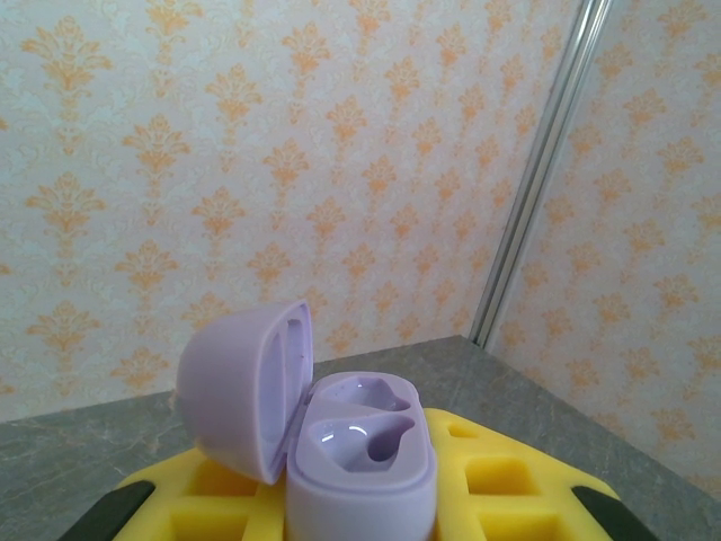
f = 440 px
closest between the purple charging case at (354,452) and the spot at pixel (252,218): the purple charging case at (354,452)
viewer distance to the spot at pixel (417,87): 0.579 metres
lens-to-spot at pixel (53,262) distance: 0.407 metres
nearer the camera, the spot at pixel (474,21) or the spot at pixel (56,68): the spot at pixel (56,68)
